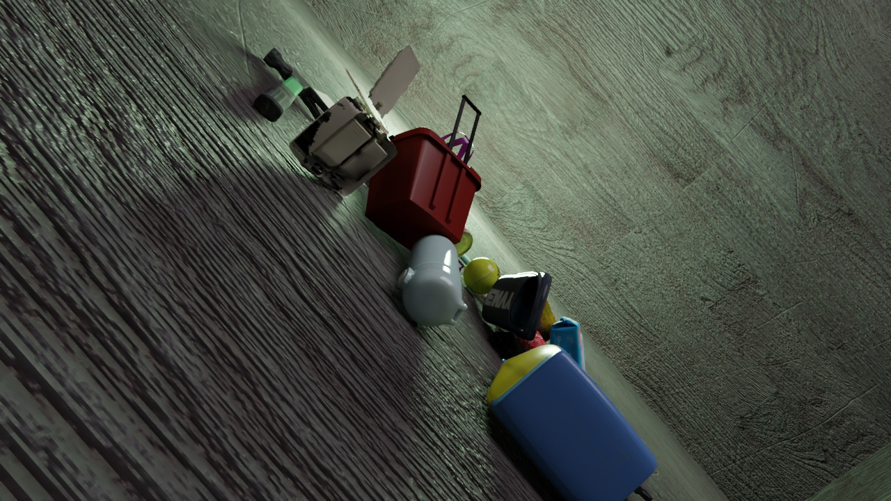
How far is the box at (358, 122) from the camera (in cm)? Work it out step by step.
Edges: (300, 164), (419, 66)
Physical size across the line of sight ≈ 18.8 cm
Size in the image = √((419 - 300)² + (164 - 66)²) = 154 px
Focal length ≈ 640 px
Distance from the camera = focal length × physical size / size in the image = 640 × 18.8 / 154 = 78.1 cm
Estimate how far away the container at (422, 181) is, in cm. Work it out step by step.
Edges: (466, 95), (406, 248)
Physical size across the line of sight ≈ 23.2 cm
Size in the image = √((466 - 406)² + (248 - 95)²) = 164 px
Distance from the camera = focal length × physical size / size in the image = 640 × 23.2 / 164 = 90.5 cm
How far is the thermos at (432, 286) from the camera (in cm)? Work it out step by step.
Edges: (432, 234), (432, 326)
Physical size across the line of sight ≈ 10.9 cm
Size in the image = 326 - 234 = 92 px
Distance from the camera = focal length × physical size / size in the image = 640 × 10.9 / 92 = 75.8 cm
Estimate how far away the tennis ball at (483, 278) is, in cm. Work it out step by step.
Edges: (481, 257), (481, 295)
Physical size across the line of sight ≈ 6.7 cm
Size in the image = 295 - 257 = 38 px
Distance from the camera = focal length × physical size / size in the image = 640 × 6.7 / 38 = 112.8 cm
